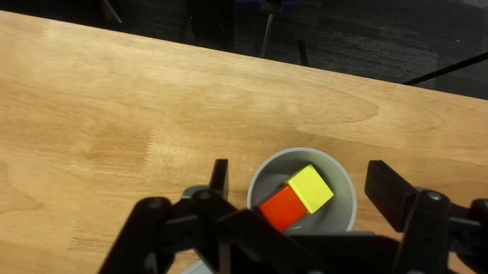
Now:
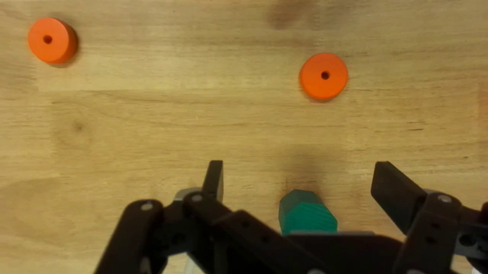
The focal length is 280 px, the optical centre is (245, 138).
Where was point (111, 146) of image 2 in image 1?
out of view
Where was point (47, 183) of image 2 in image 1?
out of view
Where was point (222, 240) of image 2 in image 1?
on the gripper
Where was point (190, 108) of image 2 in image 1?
out of view
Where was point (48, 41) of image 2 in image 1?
out of view
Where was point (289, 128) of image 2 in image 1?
out of view
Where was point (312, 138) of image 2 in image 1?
out of view
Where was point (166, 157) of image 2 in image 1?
out of view
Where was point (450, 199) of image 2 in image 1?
on the gripper
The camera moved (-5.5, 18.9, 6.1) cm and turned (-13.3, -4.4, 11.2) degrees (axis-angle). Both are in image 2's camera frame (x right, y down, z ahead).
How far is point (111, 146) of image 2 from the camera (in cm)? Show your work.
Same point in image 1: out of view, so can't triangulate
Depth by eye ≈ 24.5 cm
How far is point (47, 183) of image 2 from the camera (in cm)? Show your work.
Same point in image 1: out of view, so can't triangulate
Depth by eye ≈ 25.0 cm
